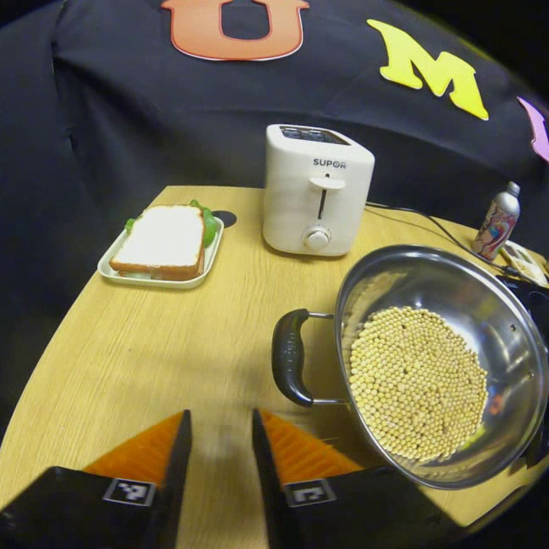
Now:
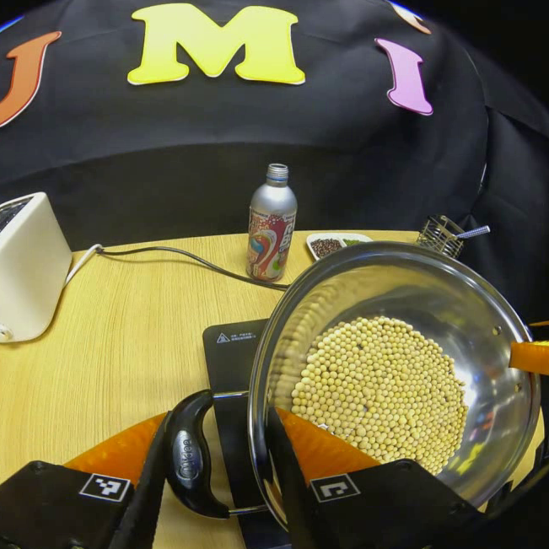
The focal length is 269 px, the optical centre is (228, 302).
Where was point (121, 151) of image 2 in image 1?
[361, 123]
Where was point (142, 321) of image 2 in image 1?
hidden
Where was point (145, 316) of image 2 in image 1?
hidden
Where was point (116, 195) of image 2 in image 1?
hidden
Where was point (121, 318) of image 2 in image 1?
hidden
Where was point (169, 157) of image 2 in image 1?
[399, 144]
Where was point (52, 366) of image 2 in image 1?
hidden
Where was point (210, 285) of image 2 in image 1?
hidden
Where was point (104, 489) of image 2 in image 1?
on the gripper
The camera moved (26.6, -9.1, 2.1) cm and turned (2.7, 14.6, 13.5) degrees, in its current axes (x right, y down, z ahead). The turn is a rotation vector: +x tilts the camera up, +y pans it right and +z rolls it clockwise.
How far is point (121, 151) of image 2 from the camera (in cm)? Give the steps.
Same point in image 1: (361, 123)
Lens distortion: too large to triangulate
Estimated depth ≈ 41.0 cm
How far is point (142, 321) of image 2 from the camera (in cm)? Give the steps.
Same point in image 1: hidden, so can't triangulate
Estimated depth ≈ 31.3 cm
